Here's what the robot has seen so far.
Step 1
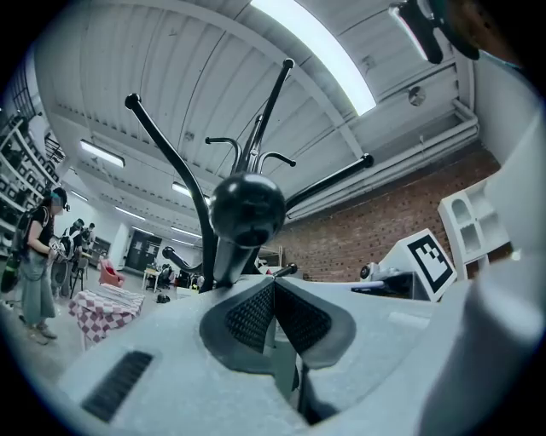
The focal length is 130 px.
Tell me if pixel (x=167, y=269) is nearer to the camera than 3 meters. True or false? False.
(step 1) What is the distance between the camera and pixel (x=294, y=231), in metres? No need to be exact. 2.6 meters, roughly.
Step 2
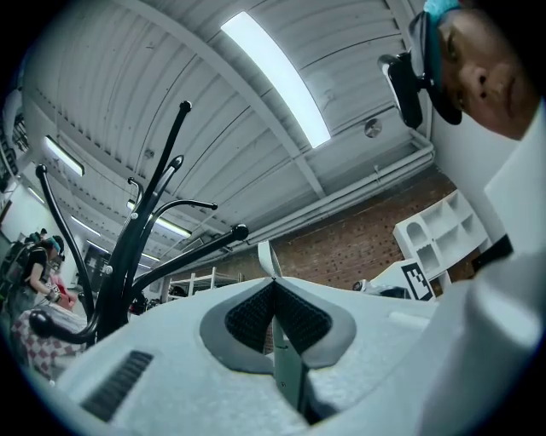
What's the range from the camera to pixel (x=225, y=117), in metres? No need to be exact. It's roughly 1.1 meters from the lens.
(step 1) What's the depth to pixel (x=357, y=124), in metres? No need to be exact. Roughly 1.2 meters from the viewpoint.
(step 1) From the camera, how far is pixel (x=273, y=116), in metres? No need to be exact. It's roughly 1.3 meters from the lens.
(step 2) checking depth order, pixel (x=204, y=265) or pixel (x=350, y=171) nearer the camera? The nearer one is pixel (x=350, y=171).
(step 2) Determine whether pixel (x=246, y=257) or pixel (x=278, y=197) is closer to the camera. Pixel (x=278, y=197), I think.
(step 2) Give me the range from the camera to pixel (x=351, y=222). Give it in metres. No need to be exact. Looks like 1.7 meters.
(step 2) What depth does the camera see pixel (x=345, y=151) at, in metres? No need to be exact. I'd estimate 1.5 meters.
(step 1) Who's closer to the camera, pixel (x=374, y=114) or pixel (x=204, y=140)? I'd say pixel (x=374, y=114).
